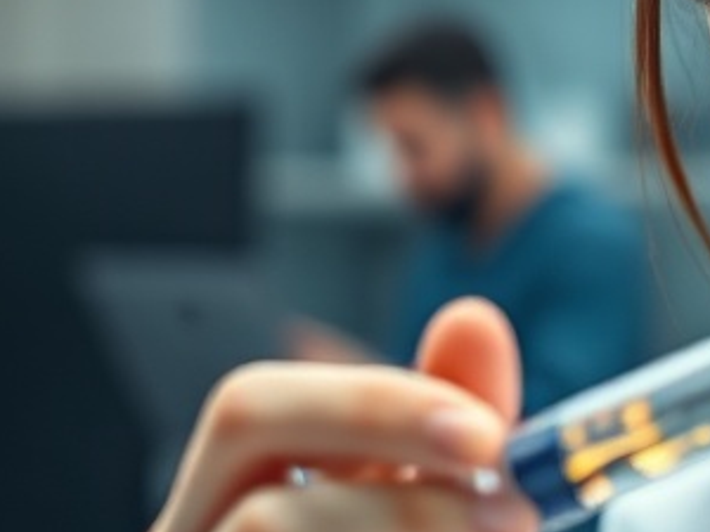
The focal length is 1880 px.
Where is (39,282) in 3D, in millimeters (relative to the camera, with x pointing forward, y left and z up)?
(5241, 838, -41)

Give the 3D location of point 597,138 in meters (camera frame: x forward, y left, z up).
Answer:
(4.84, -0.62, 0.33)

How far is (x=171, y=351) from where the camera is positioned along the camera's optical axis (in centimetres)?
272

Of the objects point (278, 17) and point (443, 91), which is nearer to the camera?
point (443, 91)

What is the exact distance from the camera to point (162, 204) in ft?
16.0

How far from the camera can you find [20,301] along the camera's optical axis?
5.26 metres

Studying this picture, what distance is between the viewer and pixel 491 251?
351 cm

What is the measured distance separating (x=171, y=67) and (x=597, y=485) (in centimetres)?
488

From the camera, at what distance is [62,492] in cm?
526

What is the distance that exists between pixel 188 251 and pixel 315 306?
686mm

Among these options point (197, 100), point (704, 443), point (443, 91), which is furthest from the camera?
point (197, 100)

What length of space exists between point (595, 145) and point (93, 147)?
131 cm

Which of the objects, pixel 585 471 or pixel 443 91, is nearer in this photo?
pixel 585 471

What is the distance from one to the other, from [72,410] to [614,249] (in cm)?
231

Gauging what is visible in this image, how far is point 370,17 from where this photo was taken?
17.6ft

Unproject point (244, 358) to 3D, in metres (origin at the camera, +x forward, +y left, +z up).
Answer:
(2.69, 0.15, -0.13)

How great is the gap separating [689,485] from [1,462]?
442cm

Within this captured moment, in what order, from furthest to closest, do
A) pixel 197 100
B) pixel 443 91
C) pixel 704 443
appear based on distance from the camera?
pixel 197 100, pixel 443 91, pixel 704 443

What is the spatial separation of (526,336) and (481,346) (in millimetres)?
2648

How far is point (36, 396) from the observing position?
528 cm

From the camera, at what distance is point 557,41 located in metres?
5.04

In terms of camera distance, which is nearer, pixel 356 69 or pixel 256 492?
pixel 256 492

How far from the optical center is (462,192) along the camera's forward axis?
3.65 meters
